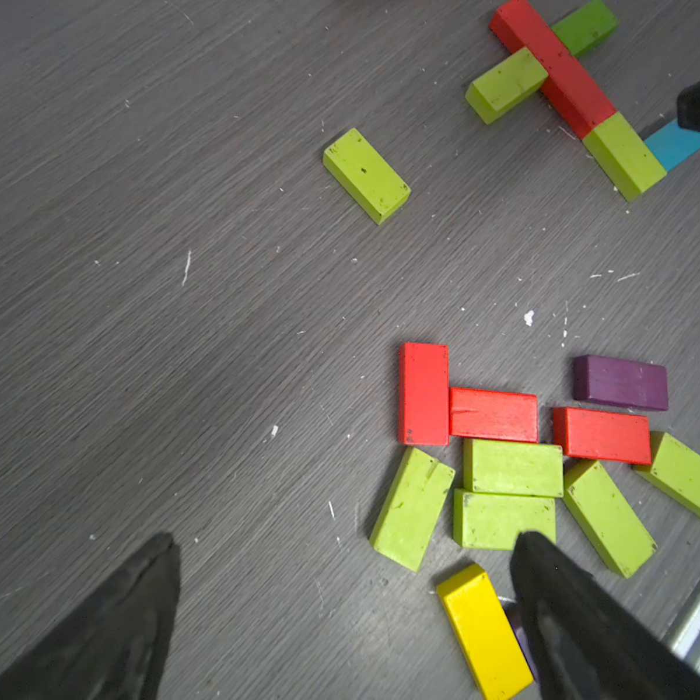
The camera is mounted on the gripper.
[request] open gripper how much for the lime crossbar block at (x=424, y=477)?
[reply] ~1.3 inches.
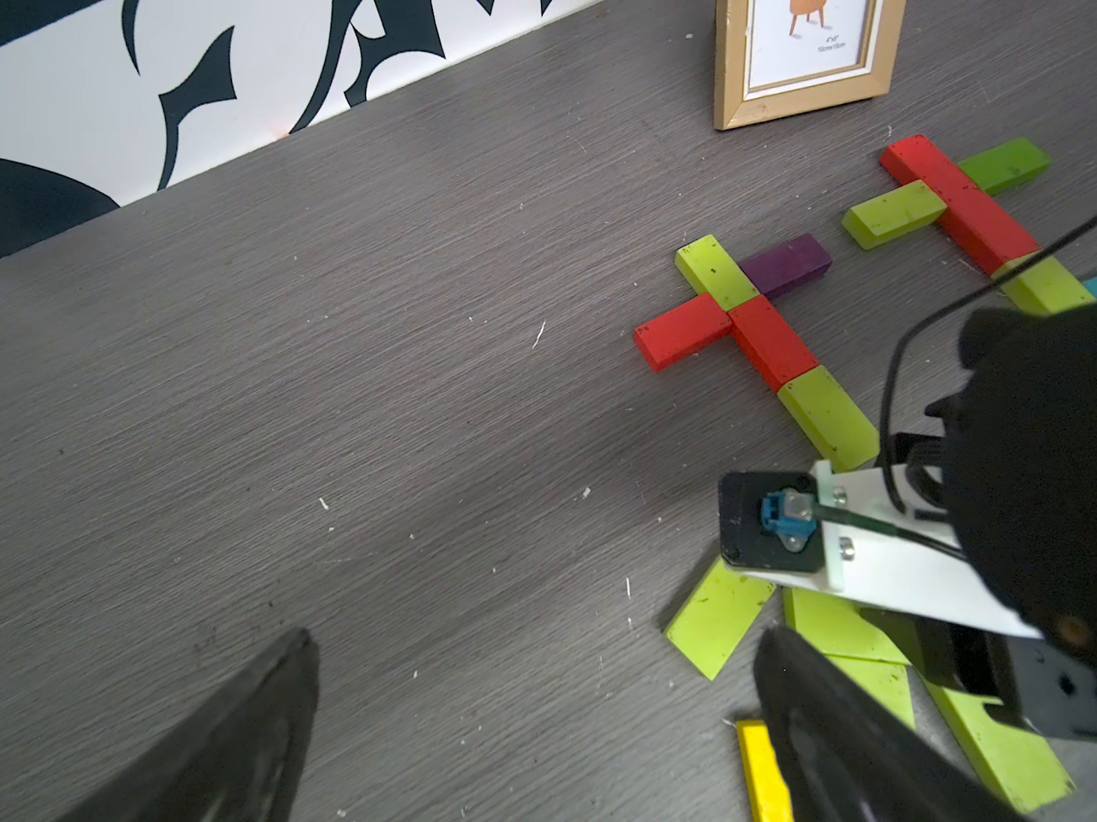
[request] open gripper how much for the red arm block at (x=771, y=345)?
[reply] ~1.3 inches.
